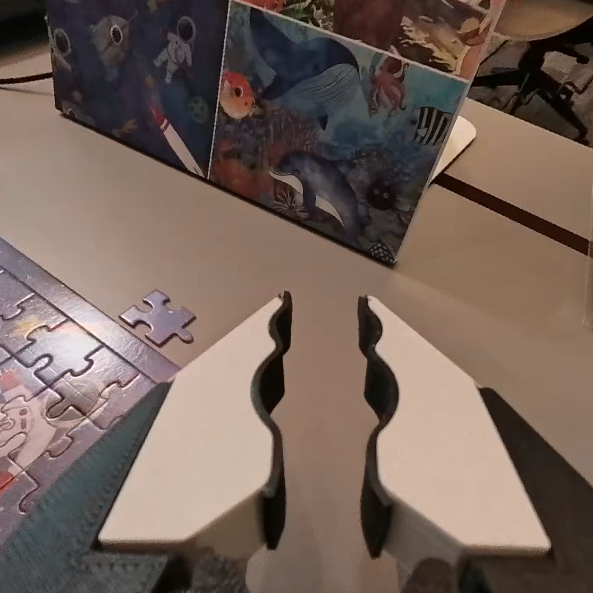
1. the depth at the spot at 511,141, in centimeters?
41.4 cm.
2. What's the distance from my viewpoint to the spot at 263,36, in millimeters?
271 mm.
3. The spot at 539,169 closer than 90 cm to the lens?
Yes.
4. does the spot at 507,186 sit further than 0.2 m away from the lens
Yes.
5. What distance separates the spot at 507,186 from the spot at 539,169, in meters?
0.053 m.
